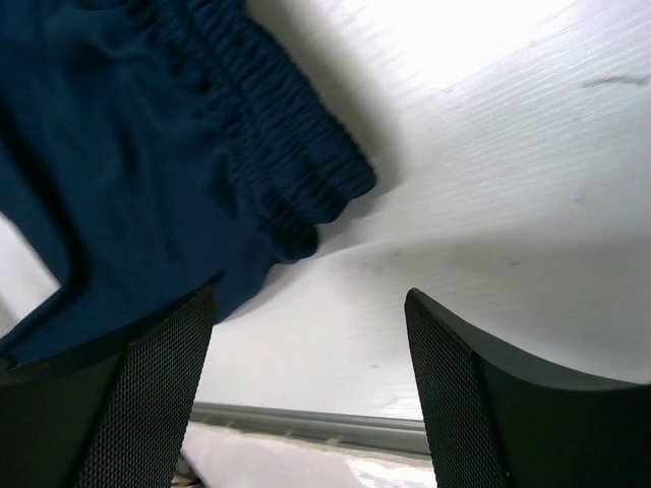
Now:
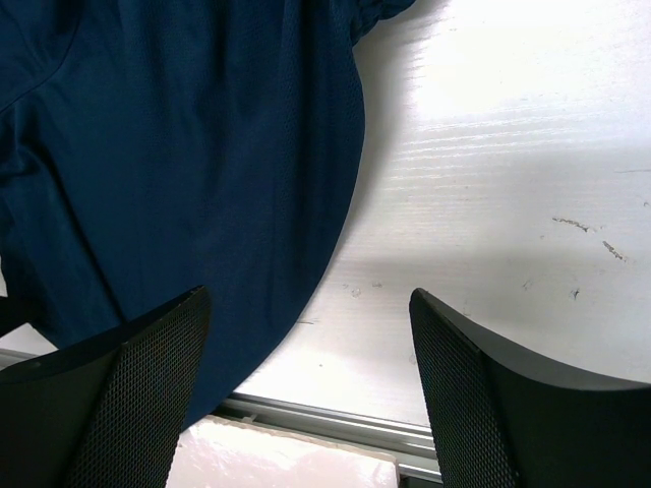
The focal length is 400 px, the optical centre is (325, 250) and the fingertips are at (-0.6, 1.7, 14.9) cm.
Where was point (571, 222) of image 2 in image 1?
[611, 80]
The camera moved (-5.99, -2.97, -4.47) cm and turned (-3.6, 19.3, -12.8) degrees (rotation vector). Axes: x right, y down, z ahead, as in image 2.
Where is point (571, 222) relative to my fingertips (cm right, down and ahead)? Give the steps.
Match in image 1: (611, 80)
Lens distortion: small
Corrected for the turn = (611, 80) rotated by (3.6, -19.3, 12.8) degrees = (473, 126)
Disparity in x = 473 − 571 = -98 px
Pixels from centre = 473 − 325 = 148 px
Depth = (focal length × move right − pixels from centre × move ahead) / disparity = (400 × (-5.99) − 148 × (-4.47)) / (-98) = (-2396 − (-661.56)) / (-98) = -1734.44 / (-98) = 17.7 cm
Right of the camera ≈ 11.0 cm
Down from the camera ≈ -1.3 cm
Offset = (right, down, depth) − fingertips = (11.0, -1.3, 17.7) − (-0.6, 1.7, 14.9) = (11.6, -3.0, 2.8) cm
Between the fingers? no
